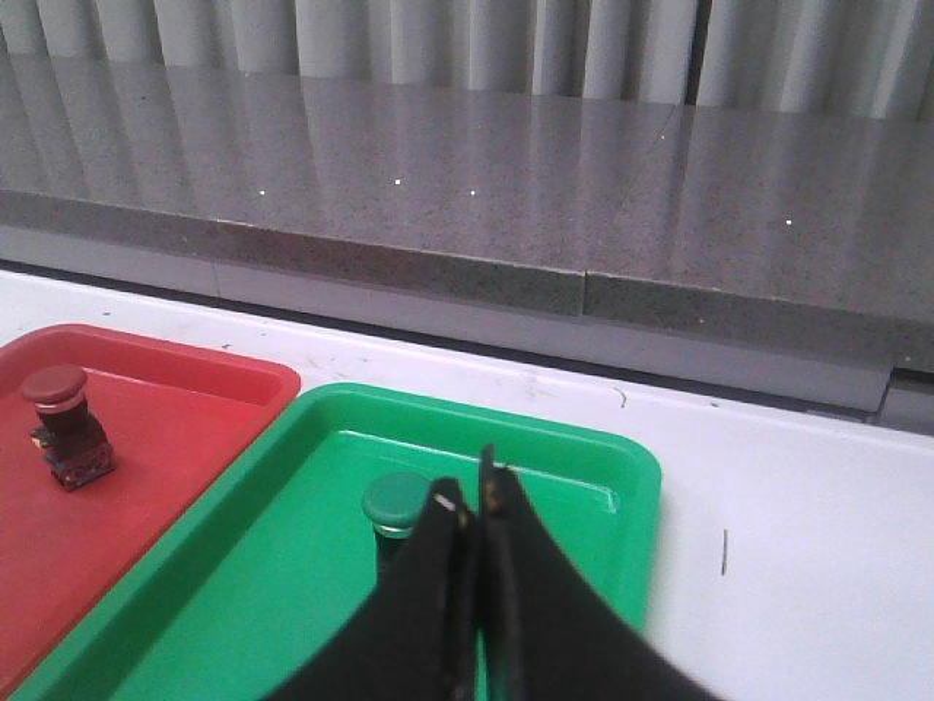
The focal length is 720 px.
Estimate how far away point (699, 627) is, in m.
0.384
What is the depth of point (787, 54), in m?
0.995
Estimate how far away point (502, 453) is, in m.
0.500
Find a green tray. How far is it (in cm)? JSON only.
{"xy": [248, 584], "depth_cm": 40.6}
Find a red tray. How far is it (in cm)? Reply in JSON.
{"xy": [180, 408], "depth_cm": 56.0}
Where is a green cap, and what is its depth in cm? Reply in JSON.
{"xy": [394, 497], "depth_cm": 36.5}
